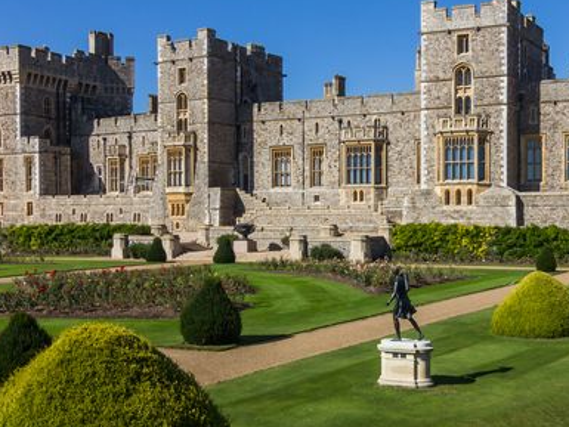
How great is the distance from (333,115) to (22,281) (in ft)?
106

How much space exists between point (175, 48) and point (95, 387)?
183 feet

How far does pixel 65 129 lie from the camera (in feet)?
241

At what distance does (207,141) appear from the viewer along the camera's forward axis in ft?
197

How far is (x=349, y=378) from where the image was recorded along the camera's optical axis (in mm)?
14947

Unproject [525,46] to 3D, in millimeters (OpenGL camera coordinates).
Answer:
(14621, 10161, -50906)

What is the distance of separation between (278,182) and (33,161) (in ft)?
67.5

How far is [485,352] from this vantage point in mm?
17396

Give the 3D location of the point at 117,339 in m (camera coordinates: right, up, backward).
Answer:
(-1.70, -1.32, -9.21)

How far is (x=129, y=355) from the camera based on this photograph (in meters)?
9.03

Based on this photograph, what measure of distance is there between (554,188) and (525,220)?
14.2ft

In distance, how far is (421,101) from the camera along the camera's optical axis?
171 ft

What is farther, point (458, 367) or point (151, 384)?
point (458, 367)

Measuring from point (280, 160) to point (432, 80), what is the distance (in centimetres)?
1447

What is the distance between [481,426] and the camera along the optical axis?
39.6 feet

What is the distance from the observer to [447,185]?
49.8 meters

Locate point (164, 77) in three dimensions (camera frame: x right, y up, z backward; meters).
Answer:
(-8.20, 9.54, -63.09)

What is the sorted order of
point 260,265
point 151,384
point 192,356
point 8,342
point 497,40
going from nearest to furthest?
1. point 151,384
2. point 8,342
3. point 192,356
4. point 260,265
5. point 497,40

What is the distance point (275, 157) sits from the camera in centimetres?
6148

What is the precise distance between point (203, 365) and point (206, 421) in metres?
7.97

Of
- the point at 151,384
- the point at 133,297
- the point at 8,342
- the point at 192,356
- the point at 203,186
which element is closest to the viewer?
the point at 151,384

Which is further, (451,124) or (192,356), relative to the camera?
(451,124)
